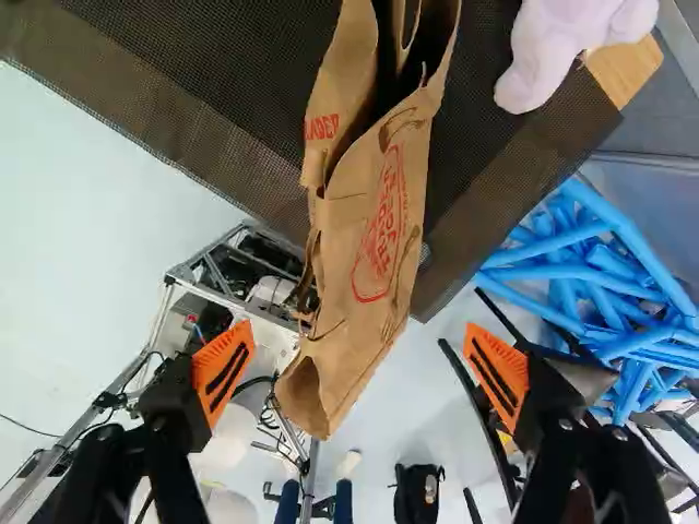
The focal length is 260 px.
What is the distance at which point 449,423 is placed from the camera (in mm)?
1729

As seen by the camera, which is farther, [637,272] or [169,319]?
[637,272]

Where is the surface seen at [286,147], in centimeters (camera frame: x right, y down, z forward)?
(-11.9, -20.3, 42.1)

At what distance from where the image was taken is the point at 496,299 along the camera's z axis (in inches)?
51.61

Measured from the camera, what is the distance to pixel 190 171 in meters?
0.43

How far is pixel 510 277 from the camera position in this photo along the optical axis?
1.10 metres

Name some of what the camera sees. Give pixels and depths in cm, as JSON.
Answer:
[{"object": "crumpled bag", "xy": [376, 241], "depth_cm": 31.7}]

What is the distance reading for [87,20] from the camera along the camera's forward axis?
33.6 cm

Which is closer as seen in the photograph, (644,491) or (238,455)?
(644,491)

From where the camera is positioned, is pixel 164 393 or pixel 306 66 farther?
pixel 306 66

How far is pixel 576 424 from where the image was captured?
10.6 cm

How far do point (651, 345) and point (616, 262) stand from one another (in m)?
0.45

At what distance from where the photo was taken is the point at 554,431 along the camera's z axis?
0.330 feet

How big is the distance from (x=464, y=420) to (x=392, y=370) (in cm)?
70.1

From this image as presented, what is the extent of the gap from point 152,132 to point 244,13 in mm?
224

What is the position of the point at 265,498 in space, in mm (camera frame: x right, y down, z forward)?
(-726, 1734, 1974)

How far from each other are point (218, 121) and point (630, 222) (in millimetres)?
1292

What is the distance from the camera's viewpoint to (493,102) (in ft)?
1.31
